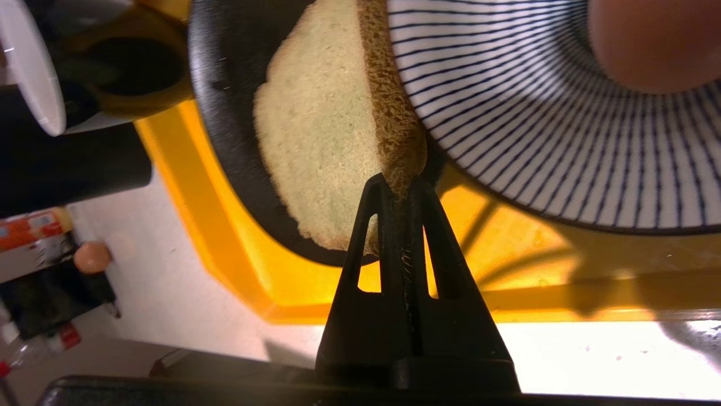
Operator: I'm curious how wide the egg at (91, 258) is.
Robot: 6.7 centimetres
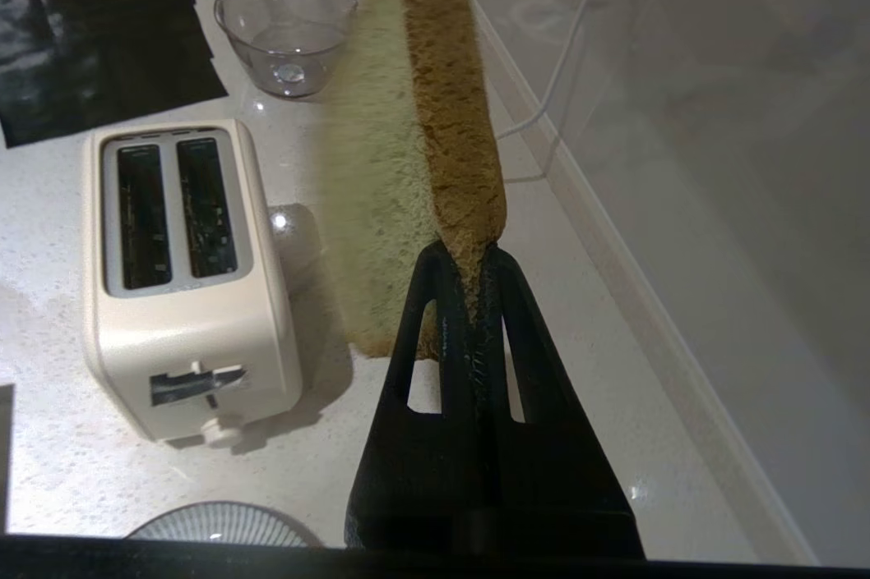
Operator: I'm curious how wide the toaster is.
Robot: 12.5 centimetres
